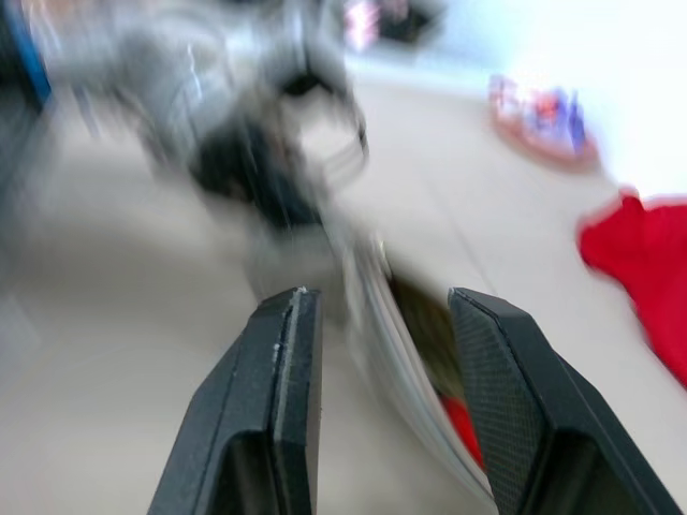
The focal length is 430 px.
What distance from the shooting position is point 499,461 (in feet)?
0.24

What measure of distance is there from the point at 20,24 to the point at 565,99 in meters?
0.76

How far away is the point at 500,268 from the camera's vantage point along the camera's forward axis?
0.42 m

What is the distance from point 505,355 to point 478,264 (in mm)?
363

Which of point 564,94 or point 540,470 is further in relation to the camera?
point 564,94

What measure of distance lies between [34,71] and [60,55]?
1.9 centimetres

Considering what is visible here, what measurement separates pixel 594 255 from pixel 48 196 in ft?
1.79

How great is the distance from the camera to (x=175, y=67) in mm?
240

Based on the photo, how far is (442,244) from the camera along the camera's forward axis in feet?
1.39

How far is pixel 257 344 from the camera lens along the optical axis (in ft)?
0.23

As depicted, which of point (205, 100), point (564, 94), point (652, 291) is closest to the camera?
point (205, 100)

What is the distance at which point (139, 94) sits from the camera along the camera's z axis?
0.827 ft

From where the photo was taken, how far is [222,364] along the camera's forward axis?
0.07m

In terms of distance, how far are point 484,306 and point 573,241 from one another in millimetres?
492

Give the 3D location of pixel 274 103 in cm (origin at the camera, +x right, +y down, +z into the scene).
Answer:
(-3.6, -8.6, 23.6)

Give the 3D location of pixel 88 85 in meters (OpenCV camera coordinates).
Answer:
(-0.160, -0.110, 0.266)

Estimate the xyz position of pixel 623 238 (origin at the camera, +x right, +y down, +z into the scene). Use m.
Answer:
(0.335, -0.022, 0.494)

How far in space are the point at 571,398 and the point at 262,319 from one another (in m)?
0.05

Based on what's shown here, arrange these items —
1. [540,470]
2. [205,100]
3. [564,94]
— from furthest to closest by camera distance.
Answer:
[564,94]
[205,100]
[540,470]

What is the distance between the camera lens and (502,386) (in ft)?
0.23

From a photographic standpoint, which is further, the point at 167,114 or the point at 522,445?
the point at 167,114

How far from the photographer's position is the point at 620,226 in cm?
50.6

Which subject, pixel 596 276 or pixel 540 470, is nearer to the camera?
pixel 540 470
